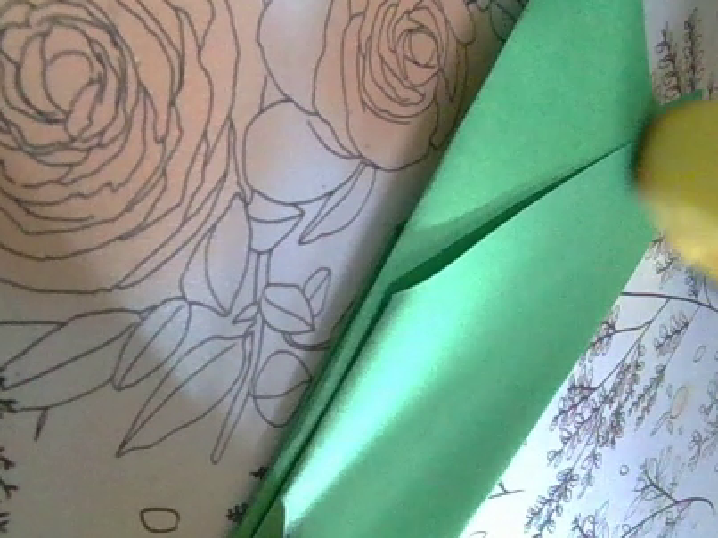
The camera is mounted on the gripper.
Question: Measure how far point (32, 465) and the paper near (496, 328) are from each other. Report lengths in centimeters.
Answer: Just about 7.0 cm.

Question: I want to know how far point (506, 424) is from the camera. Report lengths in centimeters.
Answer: Roughly 11.9 cm.

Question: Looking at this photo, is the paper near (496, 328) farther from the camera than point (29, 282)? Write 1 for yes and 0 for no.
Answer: 1

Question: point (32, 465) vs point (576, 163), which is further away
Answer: I think point (576, 163).

